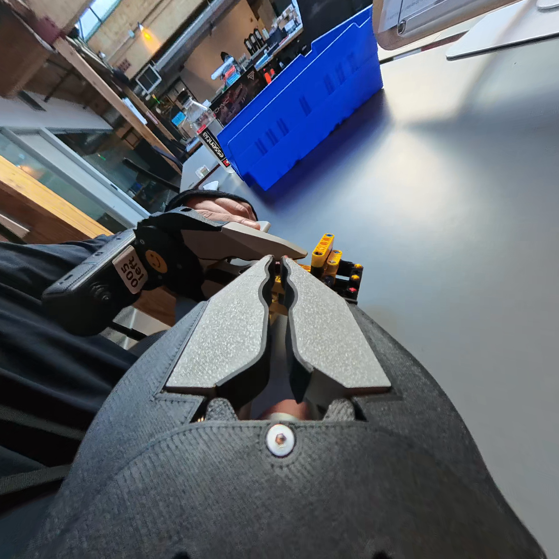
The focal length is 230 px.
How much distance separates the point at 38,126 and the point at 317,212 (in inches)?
218.75

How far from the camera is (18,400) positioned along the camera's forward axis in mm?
232

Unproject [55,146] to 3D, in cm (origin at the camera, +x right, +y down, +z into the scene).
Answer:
(-370.1, -220.8, 387.9)

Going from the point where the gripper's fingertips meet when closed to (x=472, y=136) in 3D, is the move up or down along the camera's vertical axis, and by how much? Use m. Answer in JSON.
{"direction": "up", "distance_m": 0.117}

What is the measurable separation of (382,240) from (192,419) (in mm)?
197

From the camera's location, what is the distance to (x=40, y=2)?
10.664ft

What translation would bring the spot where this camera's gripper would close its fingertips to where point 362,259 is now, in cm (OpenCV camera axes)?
(7.3, -0.4, 5.4)

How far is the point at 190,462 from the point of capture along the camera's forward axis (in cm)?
4.6

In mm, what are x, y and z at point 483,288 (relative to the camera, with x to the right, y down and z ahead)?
(120, 5, 138)

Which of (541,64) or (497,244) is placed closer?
(497,244)

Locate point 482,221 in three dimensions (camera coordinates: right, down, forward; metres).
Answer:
(0.141, -0.040, 0.163)

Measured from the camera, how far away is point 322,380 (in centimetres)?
6.7

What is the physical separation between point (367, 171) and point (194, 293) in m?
0.24

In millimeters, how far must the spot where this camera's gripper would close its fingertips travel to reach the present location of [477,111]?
257

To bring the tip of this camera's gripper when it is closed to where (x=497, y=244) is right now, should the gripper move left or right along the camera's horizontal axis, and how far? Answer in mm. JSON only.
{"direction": "right", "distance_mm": 138}

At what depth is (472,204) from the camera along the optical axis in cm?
17.5

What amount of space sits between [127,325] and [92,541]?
2.96 m

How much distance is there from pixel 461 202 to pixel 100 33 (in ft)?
25.90

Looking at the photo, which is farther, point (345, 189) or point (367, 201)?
point (345, 189)

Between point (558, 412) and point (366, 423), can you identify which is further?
point (558, 412)

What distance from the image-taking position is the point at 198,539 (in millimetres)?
38

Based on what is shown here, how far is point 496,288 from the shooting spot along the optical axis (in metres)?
0.14

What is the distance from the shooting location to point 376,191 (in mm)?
249

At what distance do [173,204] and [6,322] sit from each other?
226 millimetres

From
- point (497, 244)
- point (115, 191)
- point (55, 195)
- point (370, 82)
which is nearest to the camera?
point (497, 244)

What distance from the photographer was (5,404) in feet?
0.74

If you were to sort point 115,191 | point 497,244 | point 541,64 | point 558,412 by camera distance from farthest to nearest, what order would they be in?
point 115,191 > point 541,64 > point 497,244 > point 558,412
